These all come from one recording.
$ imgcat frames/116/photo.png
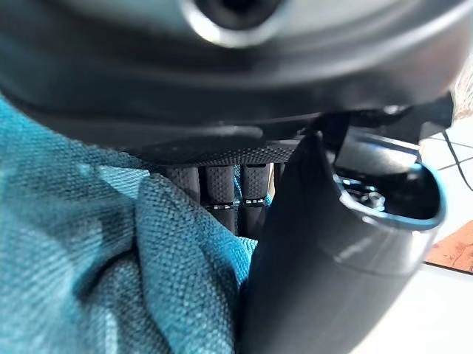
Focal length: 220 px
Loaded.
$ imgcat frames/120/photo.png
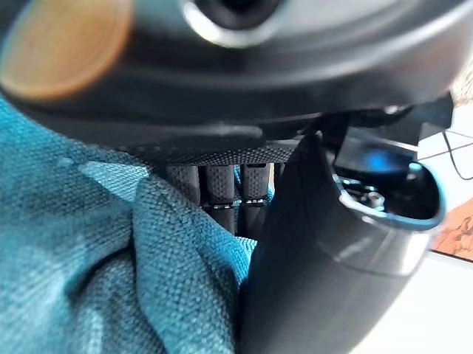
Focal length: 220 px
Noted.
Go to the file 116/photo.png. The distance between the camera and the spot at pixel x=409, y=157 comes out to 65 mm.
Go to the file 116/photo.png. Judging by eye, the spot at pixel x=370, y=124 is 61 mm from the camera.
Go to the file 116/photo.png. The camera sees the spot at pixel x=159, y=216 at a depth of 66 mm.
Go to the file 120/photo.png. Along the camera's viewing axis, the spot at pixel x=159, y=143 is 67 mm out.
